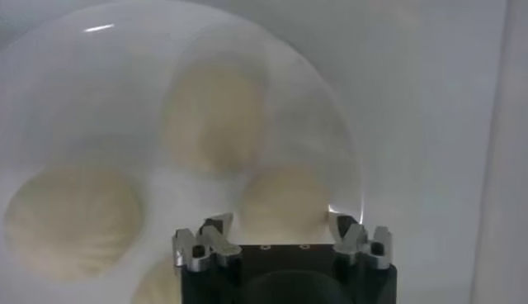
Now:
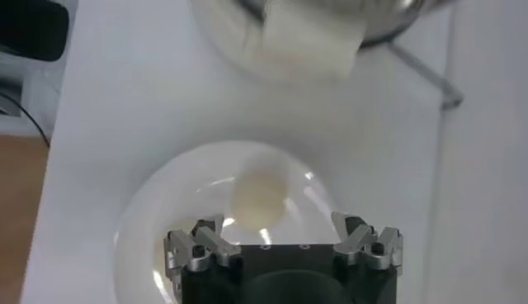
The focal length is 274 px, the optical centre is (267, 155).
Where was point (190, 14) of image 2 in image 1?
out of view
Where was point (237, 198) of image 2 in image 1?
[187, 110]
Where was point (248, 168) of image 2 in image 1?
[202, 53]
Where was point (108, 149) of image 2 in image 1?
out of view
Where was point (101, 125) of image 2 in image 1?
out of view
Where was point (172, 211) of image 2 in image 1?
[64, 138]
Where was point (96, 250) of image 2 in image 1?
out of view
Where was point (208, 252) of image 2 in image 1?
on the gripper
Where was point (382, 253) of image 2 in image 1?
on the gripper
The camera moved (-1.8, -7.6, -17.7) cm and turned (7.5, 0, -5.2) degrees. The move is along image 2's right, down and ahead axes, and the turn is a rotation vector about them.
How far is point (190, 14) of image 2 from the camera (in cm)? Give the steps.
In image 1: out of view, so can't triangulate
Depth by eye ≈ 39.8 cm
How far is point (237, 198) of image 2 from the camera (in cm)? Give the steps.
In image 1: (187, 110)
Lens distortion: small
Corrected for the turn = (187, 110) rotated by (-7.5, 0, 5.2) degrees = (191, 139)
Shift in y = 139 - 198 = -59 px
Pixels from centre = 139 - 155 = -16 px
Depth = (focal length × move down - pixels from centre × move ahead) / shift = (274 × (-7.6) - (-16) × (-17.7)) / (-59) = (-2082.4 - 283.2) / (-59) = -2365.6 / (-59) = 40.1 cm
